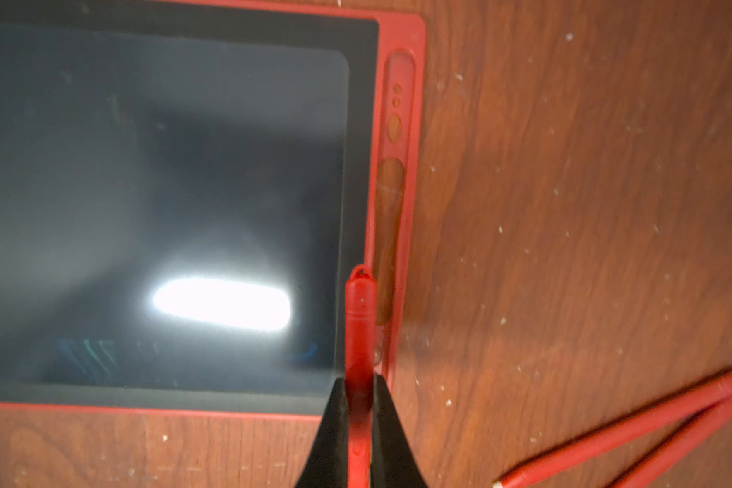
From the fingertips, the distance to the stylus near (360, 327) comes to 3.1 centimetres.
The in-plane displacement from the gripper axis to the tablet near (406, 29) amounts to 1.3 centimetres to the right and 10.3 centimetres up.
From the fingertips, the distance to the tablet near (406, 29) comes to 11.3 centimetres.
